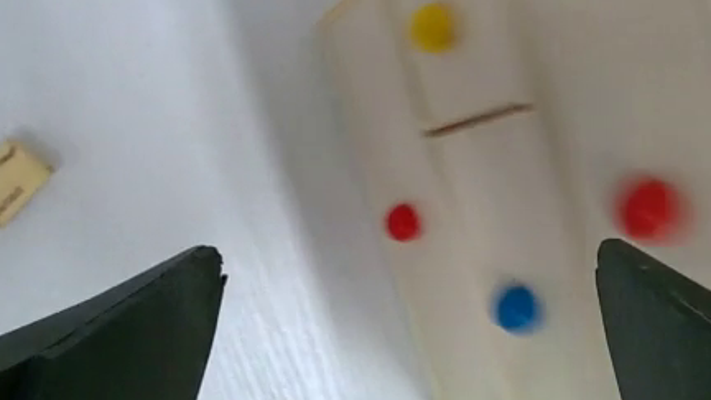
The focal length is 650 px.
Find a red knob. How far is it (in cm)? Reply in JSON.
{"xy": [652, 209], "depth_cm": 17.7}
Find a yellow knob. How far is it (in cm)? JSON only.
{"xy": [433, 35], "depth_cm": 24.4}
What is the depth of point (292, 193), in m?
0.335
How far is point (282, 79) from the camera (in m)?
0.338
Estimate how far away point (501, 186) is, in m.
0.247
